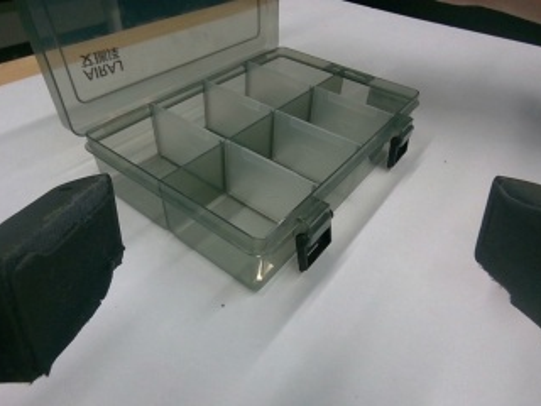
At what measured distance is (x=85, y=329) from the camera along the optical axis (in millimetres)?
164

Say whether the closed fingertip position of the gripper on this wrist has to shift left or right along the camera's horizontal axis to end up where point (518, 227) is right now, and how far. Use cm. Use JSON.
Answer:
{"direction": "right", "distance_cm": 4.1}

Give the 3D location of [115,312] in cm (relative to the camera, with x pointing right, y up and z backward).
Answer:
(-7.2, -5.1, -17.1)

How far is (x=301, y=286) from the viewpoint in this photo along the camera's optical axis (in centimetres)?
18.7

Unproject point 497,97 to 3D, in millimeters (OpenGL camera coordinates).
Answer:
(234, 109, -374)

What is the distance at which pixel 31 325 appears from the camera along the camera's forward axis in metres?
0.058

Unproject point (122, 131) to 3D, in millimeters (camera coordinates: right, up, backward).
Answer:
(-90, 44, -223)

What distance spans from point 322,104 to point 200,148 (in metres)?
0.099

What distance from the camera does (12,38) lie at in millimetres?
1362

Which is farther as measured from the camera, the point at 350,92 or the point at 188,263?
the point at 350,92

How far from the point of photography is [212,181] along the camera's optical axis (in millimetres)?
216

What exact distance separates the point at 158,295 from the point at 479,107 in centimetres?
34.1

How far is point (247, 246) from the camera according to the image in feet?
0.510

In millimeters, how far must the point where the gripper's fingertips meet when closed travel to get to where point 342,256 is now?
99

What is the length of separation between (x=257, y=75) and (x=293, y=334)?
0.659ft

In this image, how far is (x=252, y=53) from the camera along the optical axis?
0.994 ft

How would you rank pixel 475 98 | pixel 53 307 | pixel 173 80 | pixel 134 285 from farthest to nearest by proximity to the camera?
pixel 475 98 > pixel 173 80 > pixel 134 285 > pixel 53 307

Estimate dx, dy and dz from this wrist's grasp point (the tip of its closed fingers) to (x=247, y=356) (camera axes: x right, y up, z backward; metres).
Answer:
(-0.021, -0.060, -0.046)

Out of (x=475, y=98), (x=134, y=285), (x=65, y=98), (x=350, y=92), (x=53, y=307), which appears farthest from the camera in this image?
(x=475, y=98)

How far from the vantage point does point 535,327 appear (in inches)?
6.95

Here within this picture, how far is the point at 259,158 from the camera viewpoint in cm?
19.7

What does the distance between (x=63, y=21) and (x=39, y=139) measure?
0.354 feet

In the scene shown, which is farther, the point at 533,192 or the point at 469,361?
the point at 469,361

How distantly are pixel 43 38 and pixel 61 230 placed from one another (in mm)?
177

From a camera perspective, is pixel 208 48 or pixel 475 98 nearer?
pixel 208 48

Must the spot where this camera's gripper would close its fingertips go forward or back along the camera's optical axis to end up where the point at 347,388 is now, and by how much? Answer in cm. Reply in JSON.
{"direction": "forward", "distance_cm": 3.8}

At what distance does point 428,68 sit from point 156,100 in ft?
1.084
